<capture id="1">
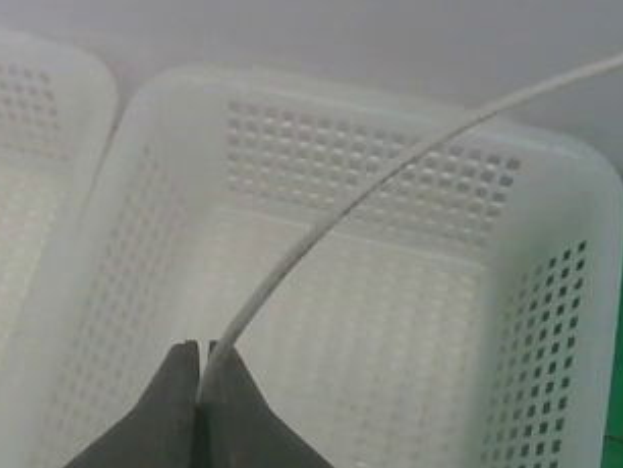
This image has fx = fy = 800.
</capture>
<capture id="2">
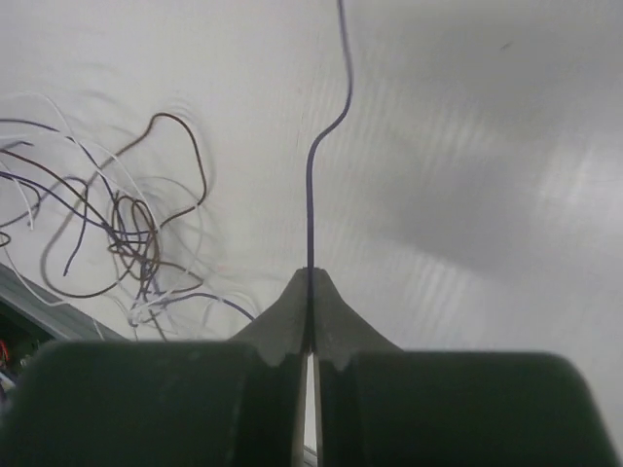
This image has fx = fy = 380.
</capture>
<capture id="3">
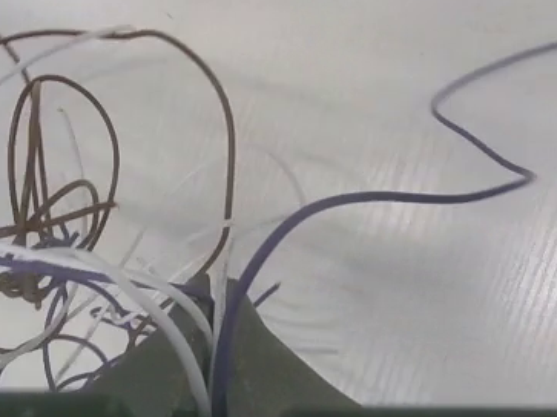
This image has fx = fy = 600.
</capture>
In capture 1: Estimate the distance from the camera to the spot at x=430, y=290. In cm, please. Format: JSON {"estimate_cm": 50.2}
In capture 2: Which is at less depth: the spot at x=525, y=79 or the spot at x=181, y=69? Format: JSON {"estimate": "spot at x=525, y=79"}
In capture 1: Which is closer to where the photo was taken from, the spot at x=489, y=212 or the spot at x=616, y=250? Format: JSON {"estimate": "spot at x=616, y=250"}
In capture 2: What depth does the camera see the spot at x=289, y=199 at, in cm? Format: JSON {"estimate_cm": 23.0}
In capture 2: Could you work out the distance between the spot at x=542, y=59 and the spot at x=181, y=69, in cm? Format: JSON {"estimate_cm": 20.1}
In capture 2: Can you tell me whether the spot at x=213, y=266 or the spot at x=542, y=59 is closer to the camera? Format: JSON {"estimate": "spot at x=542, y=59"}
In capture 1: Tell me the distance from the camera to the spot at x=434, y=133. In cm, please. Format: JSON {"estimate_cm": 42.5}
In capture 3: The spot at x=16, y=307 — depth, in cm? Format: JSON {"estimate_cm": 31.9}
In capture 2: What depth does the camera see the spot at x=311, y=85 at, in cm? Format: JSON {"estimate_cm": 20.9}
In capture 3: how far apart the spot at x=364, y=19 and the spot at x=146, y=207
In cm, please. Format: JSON {"estimate_cm": 13.5}
